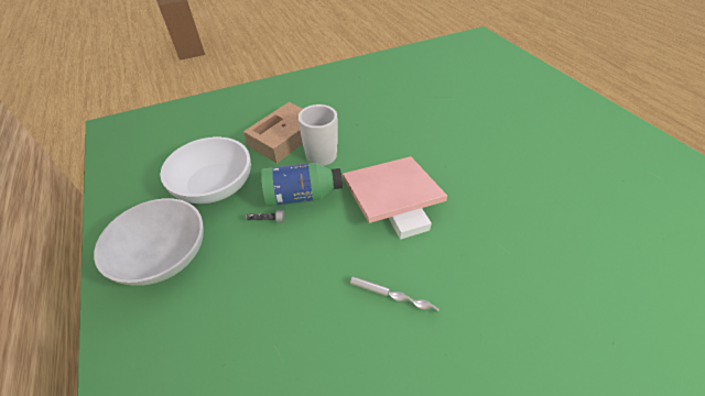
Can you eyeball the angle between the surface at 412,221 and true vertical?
89 degrees.
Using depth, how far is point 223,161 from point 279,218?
0.16 m.
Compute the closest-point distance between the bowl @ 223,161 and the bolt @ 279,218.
0.04 m.
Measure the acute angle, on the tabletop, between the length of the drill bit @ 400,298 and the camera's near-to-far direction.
69 degrees.
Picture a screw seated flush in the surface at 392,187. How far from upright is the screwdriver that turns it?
11 degrees.
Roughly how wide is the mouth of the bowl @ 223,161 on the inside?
0.12 m.
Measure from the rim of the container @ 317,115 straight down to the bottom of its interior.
0.07 m.
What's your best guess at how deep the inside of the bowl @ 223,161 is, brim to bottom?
0.03 m.
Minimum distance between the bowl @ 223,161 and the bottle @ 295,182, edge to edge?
0.02 m.
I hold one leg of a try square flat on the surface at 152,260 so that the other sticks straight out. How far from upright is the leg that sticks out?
0 degrees.
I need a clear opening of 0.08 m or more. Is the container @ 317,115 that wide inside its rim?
Nope.
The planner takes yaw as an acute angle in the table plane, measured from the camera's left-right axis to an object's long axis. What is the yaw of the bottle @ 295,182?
10 degrees.
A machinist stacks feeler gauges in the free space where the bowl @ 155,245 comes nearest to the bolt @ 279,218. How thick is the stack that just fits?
0.06 m.
